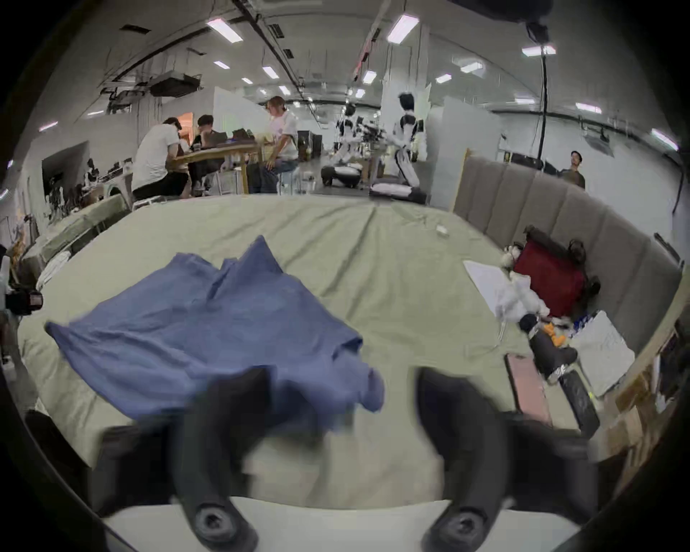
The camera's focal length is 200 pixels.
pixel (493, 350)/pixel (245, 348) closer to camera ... pixel (245, 348)
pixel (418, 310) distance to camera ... 366 millimeters
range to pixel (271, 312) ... 299 millimeters
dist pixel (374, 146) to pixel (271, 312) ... 3817 millimeters
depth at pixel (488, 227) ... 746 millimeters
